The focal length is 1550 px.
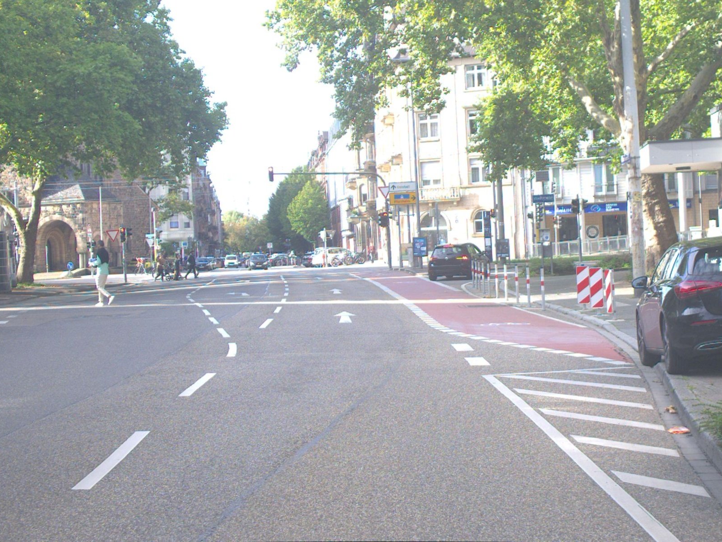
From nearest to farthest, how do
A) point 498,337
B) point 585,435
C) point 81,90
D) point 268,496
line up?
point 268,496, point 585,435, point 498,337, point 81,90

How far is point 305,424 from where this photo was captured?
13.0m

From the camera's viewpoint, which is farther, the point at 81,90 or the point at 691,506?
the point at 81,90

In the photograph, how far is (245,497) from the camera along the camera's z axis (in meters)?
9.37

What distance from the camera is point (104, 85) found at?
60.7 metres

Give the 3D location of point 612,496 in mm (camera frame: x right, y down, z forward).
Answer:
(1500, 1339, 9229)

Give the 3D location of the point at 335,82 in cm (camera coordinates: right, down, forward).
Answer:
(-77, -561, 4637)

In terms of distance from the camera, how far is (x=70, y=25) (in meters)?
61.0

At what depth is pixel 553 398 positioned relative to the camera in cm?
1505

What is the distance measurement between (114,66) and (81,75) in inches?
54.0

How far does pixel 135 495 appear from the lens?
9506mm

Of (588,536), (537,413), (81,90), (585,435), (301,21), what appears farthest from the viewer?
(81,90)

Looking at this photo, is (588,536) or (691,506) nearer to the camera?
(588,536)

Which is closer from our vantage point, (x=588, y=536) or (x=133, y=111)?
(x=588, y=536)

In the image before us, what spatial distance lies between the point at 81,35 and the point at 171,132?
1541cm

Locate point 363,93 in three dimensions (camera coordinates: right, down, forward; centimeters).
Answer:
(9, -540, 4727)

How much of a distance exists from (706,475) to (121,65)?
52.7m

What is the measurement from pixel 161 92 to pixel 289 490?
210 ft

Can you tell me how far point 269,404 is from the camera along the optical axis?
582 inches

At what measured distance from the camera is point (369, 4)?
40.1 meters

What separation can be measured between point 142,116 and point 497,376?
4886 centimetres

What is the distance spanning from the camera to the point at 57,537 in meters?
8.10

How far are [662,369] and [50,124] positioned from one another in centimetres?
4694
